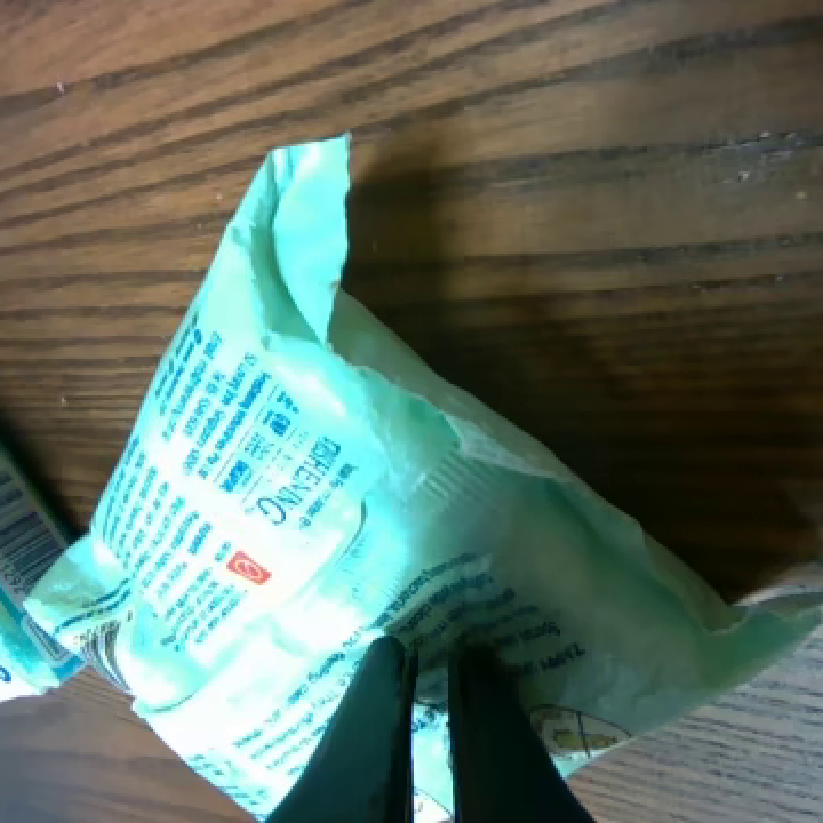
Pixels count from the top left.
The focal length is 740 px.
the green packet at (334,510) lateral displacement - 14 mm to the left
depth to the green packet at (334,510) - 87 mm
